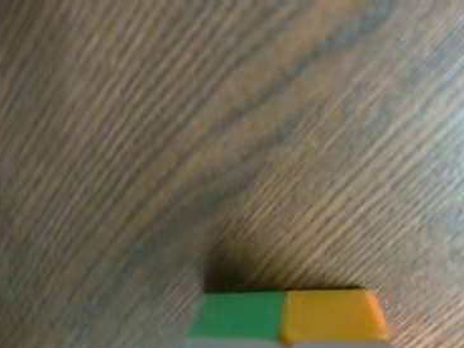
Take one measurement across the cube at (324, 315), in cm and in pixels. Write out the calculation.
True size ≈ 2.5 cm
Opposite edges: (286, 317), (382, 314)
Apparent size = √((382 − 286)² + (317 − 314)²) = 96 px
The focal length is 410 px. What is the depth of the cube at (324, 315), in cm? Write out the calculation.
Distance from the camera = focal length × true size ÷ apparent size = 410 × 2.5 ÷ 96 = 10.7 cm
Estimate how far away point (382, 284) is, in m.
0.12
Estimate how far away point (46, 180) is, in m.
0.12
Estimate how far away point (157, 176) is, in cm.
11.4
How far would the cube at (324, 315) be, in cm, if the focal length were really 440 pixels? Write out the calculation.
Distance from the camera = focal length × true size ÷ apparent size = 440 × 2.5 ÷ 96 = 11.5 cm
